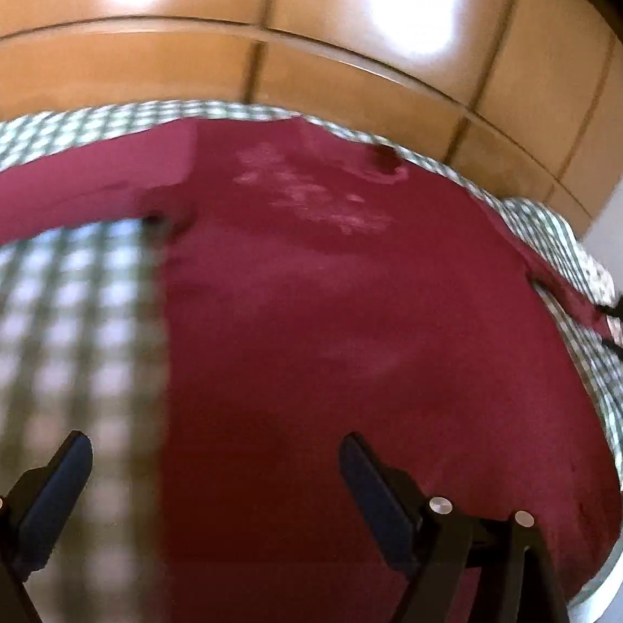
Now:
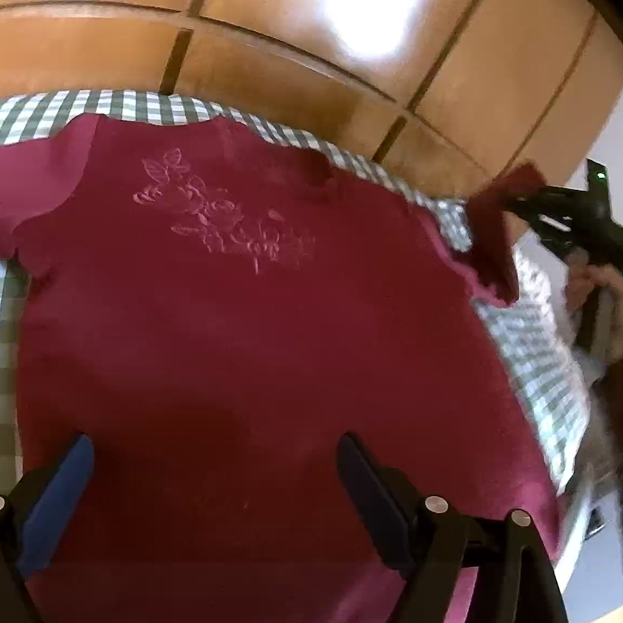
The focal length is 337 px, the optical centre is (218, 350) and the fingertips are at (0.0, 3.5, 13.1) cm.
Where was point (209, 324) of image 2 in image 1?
[308, 274]
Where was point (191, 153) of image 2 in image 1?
[278, 145]
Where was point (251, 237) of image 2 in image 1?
[337, 213]
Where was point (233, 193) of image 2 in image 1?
[317, 179]
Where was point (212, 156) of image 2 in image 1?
[297, 148]
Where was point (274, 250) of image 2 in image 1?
[357, 223]
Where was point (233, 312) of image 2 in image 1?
[327, 266]
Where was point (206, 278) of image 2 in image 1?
[303, 240]
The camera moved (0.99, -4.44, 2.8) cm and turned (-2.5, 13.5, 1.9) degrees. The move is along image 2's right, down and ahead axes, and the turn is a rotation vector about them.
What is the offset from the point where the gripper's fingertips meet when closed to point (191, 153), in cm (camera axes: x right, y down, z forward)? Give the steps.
In image 1: (278, 145)
Lens distortion: too large to triangulate
Depth by eye ≈ 26.2 cm
Right of the camera ≈ -2.4 cm
Down from the camera ≈ -17.5 cm
From the fingertips = (right, down, depth) - fingertips = (-2.4, -17.5, 26.2) - (0.0, 3.5, 13.1) = (-2.4, -21.0, 13.1) cm
Between the fingers? no
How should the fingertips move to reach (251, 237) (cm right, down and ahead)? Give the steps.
In image 1: (337, 213)
Lens distortion: too large to triangulate
Depth by eye ≈ 22.3 cm
Right of the camera ≈ 2.3 cm
Down from the camera ≈ -7.8 cm
From the fingertips = (right, down, depth) - fingertips = (2.3, -7.8, 22.3) - (0.0, 3.5, 13.1) = (2.3, -11.3, 9.2) cm
Between the fingers? no
